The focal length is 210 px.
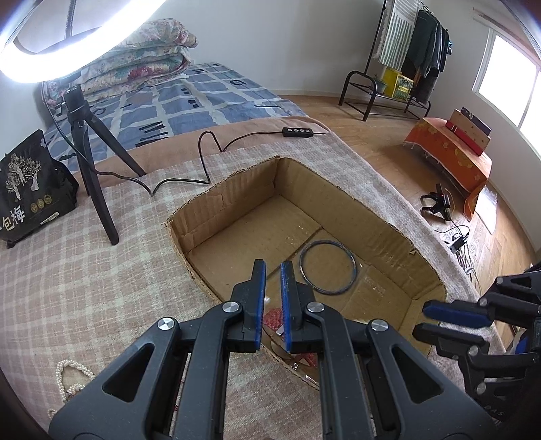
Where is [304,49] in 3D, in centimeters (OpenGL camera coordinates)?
(26.6, 132.2, -127.6)

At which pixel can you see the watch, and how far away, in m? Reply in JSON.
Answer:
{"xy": [273, 318], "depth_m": 0.182}

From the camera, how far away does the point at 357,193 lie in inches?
12.56

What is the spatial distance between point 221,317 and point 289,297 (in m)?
0.030

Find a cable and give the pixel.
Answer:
(203, 159)

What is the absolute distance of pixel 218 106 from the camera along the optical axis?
1.716 feet

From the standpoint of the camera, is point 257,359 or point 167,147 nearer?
point 257,359

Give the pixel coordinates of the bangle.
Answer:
(327, 267)

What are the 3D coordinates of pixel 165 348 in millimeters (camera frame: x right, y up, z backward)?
(-35, -44, -51)

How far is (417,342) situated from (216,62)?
5.206ft

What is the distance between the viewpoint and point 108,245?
20.2 centimetres

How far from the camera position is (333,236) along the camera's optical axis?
254 mm

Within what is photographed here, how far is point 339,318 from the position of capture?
0.069m

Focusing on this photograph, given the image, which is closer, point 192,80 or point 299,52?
point 192,80

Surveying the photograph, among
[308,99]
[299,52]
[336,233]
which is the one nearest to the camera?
[336,233]

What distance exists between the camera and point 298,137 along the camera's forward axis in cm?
42.1

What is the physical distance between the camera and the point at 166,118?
45.6 cm

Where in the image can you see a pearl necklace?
(69,379)

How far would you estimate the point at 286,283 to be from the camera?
96 millimetres

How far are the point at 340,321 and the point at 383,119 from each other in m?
2.106

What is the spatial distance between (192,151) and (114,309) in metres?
0.281
